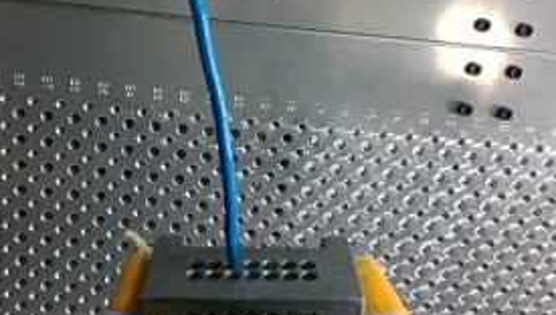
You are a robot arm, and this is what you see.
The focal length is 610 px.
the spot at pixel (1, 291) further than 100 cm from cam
No.

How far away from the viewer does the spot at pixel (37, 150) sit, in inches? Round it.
The depth is 18 in.

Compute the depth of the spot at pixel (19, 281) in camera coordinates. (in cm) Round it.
Its depth is about 48 cm.

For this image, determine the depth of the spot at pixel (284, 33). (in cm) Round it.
The camera is 44 cm from the spot at pixel (284, 33).

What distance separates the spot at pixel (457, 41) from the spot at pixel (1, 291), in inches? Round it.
roughly 16 in

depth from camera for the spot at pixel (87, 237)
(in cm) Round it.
Around 47 cm.

